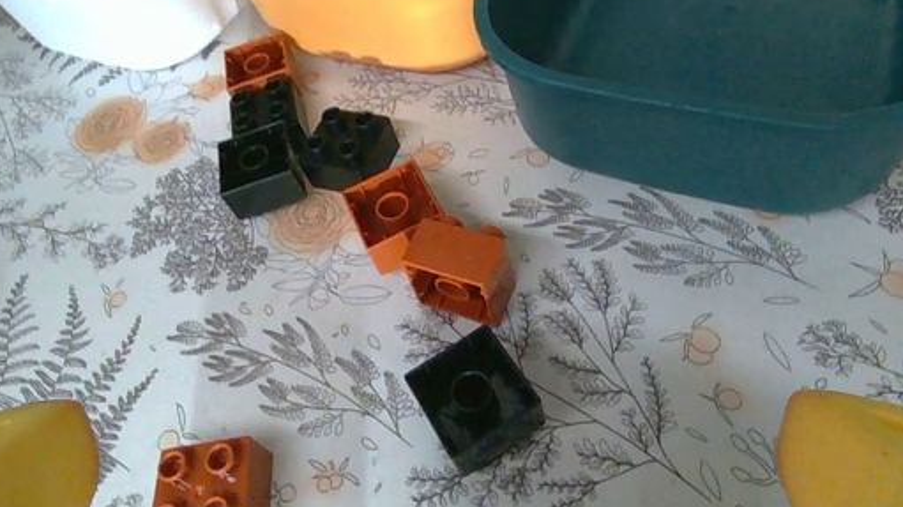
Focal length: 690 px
Someone meant to say 'the left one' of the four-stud orange-brown brick at (x=211, y=497) and the lone black brick at (x=472, y=398), as the camera sees them, but said 'the right one' by mistake. Which did they intend, the four-stud orange-brown brick at (x=211, y=497) or the lone black brick at (x=472, y=398)?
A. the four-stud orange-brown brick
B. the lone black brick
A. the four-stud orange-brown brick

To stack the lone black brick at (x=472, y=398) on top of the four-stud orange-brown brick at (x=211, y=497), which way across the picture must the lone black brick at (x=472, y=398) be moved, right or left?
A. left
B. right
A. left

